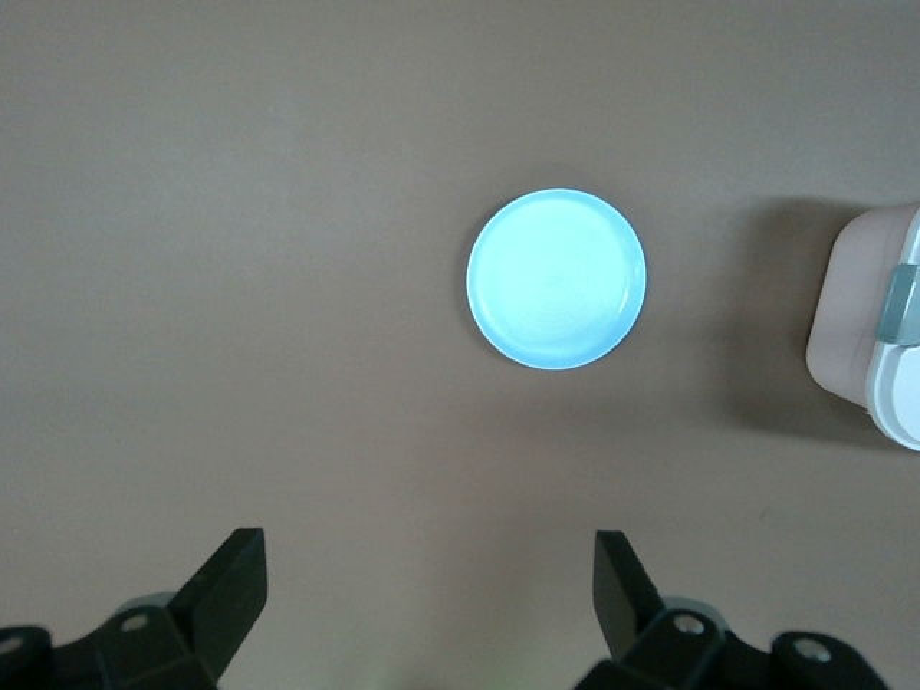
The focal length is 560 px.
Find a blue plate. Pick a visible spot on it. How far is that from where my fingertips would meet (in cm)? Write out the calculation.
Where the fingertips would meet: pixel (429, 561), depth ≈ 16.4 cm
Blue plate: pixel (557, 259), depth ≈ 58.2 cm
Forward = object depth - fingertip depth = 58.2 - 16.4 = 41.8 cm
Right of the fingertips ≈ 10.7 cm
Down from the fingertips ≈ -15.8 cm
Straight-line distance = sqrt(forward^2 + right^2 + down^2) = sqrt(41.8^2 + 10.7^2 + (-15.8)^2) = 45.9 cm
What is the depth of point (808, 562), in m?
0.652
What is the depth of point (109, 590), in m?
0.641
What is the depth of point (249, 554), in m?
0.139
